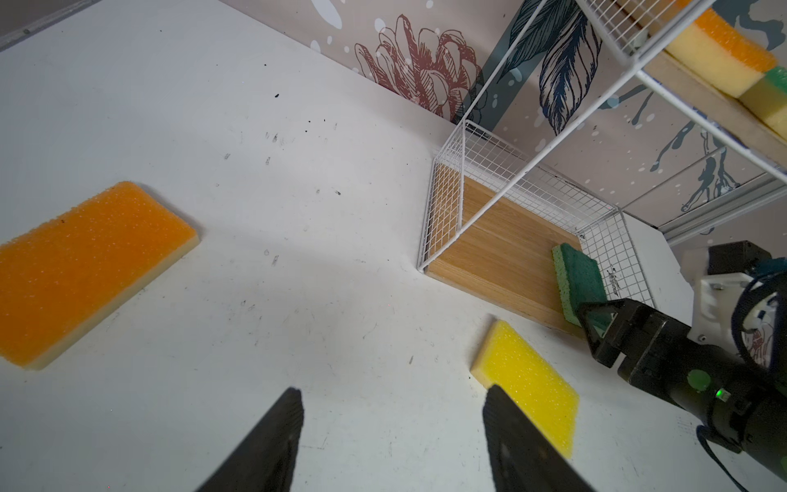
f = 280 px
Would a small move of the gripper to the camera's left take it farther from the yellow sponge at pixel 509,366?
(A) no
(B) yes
B
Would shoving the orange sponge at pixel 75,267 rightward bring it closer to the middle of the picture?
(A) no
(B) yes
B
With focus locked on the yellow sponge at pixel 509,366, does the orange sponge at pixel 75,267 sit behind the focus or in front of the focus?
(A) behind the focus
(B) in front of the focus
B
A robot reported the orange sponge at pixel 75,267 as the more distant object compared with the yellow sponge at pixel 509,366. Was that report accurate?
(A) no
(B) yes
A
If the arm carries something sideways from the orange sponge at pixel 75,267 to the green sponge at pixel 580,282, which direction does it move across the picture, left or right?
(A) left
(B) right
B
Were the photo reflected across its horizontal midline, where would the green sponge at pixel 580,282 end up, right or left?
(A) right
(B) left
A
